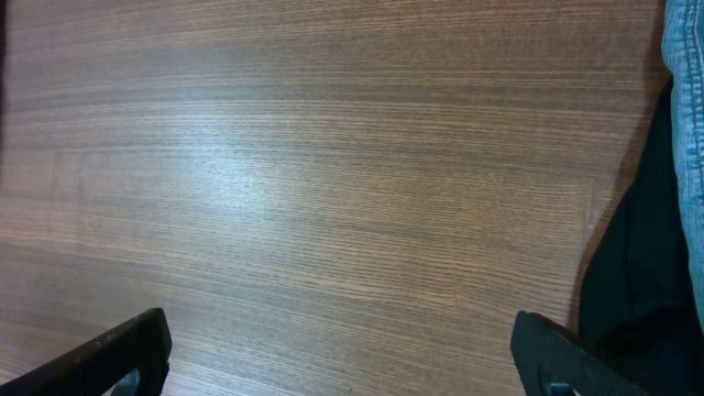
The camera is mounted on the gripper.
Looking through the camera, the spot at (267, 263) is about 29.2 centimetres away.
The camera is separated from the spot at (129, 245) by 33.3 centimetres.
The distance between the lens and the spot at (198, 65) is 32.1 centimetres.
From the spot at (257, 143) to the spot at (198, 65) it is 9.7 centimetres.
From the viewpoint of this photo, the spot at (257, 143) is 30.0 centimetres away.
